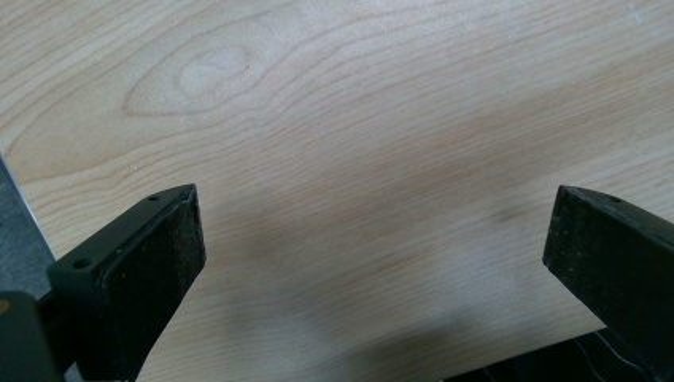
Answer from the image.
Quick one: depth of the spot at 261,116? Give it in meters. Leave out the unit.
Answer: 0.11
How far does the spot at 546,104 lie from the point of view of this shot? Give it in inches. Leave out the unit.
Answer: 4
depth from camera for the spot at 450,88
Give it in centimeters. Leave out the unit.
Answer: 10
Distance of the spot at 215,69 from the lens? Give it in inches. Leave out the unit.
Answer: 4
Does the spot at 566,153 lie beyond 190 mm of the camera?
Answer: no
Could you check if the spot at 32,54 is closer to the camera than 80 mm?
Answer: no
